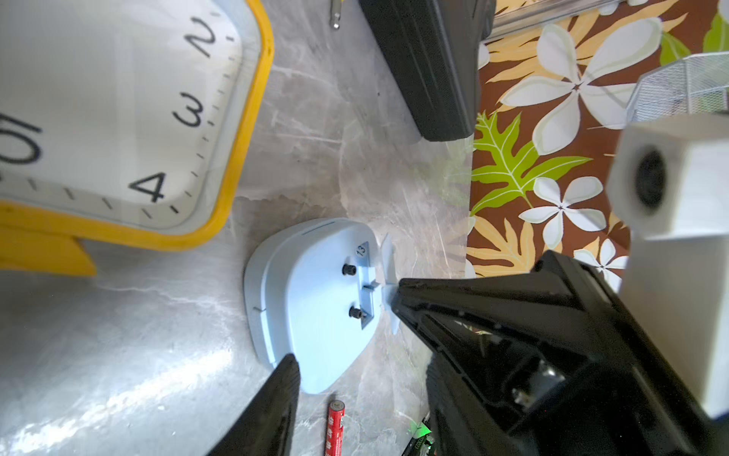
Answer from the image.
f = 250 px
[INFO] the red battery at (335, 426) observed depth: 21.3cm
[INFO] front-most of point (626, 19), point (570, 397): point (570, 397)
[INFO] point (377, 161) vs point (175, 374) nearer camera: point (175, 374)
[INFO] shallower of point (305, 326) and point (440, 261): point (305, 326)
